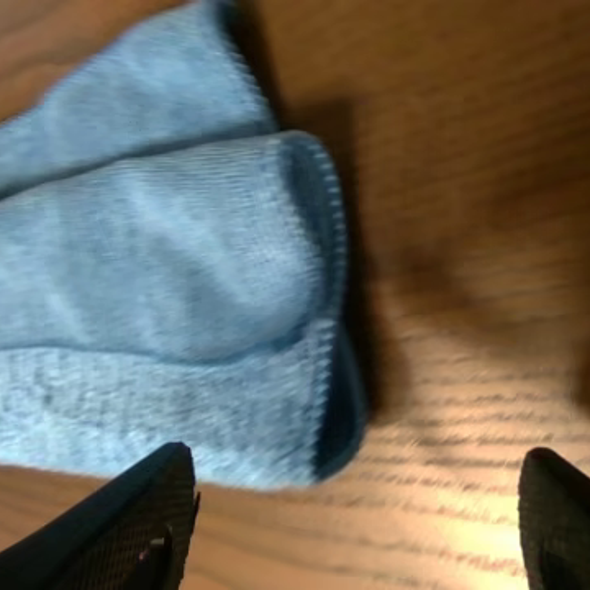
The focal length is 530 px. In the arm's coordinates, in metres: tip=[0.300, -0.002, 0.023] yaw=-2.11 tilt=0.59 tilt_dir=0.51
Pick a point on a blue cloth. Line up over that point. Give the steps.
Blue cloth: at (105, 272)
Where the gripper would land: (430, 422)
Gap right in the picture ≈ -0.103 m
Gap up in the picture ≈ 0.029 m
Picture right, in the arm's axes = (cos(yaw), sin(yaw)) = (cos(-2.11), sin(-2.11)) = (-0.513, -0.858)
Picture up, in the arm's axes = (-sin(yaw), cos(yaw)) = (0.858, -0.513)
Move = gap right · picture right + gap up · picture up = -0.103 · (-0.513, -0.858) + 0.029 · (0.858, -0.513) = (0.078, 0.073) m
Goal = tip + move = (0.300, -0.002) + (0.078, 0.073) = (0.378, 0.071) m
Length of the move = √(0.078² + 0.073²) = 0.107 m
Lined up already (within 0.02 m)? 0.107 ≥ 0.02, so no
